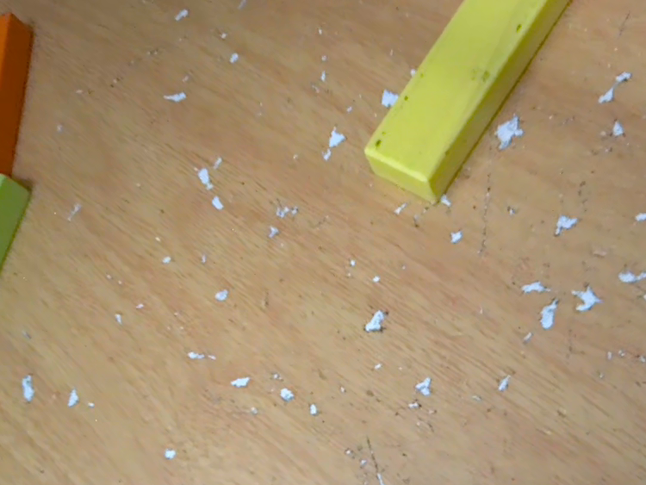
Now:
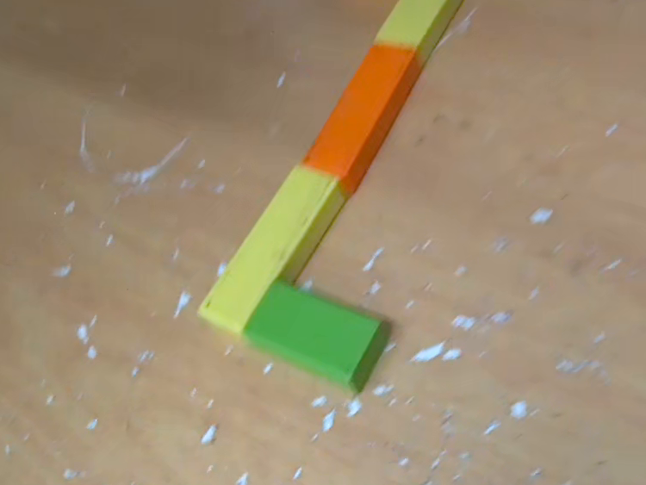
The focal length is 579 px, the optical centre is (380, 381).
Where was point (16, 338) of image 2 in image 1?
[123, 181]
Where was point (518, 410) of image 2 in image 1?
out of view
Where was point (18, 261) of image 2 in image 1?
[121, 83]
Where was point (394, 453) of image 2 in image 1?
out of view
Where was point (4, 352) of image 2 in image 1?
[109, 198]
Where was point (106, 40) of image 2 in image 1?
out of view
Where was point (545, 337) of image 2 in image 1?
out of view
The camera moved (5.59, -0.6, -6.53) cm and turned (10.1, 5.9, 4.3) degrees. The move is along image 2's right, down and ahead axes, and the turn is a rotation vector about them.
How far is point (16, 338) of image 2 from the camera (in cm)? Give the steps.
In image 1: (123, 181)
Lens distortion: small, but non-square pixels can throw off triangulation
Depth by eye: about 31.8 cm
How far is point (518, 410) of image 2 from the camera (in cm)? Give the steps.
In image 1: out of view, so can't triangulate
Depth by eye: about 23.3 cm
